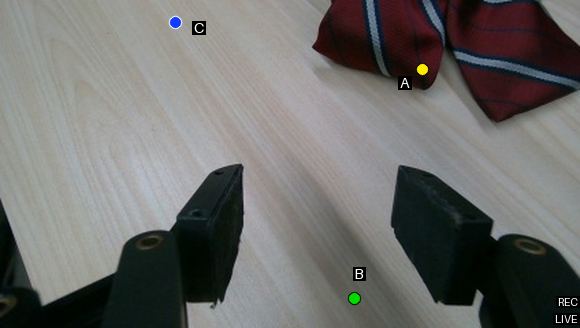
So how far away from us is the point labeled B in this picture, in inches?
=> About 5.3 inches.
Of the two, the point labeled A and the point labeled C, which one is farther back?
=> The point labeled C.
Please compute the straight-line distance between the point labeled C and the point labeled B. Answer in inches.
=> About 7.6 inches.
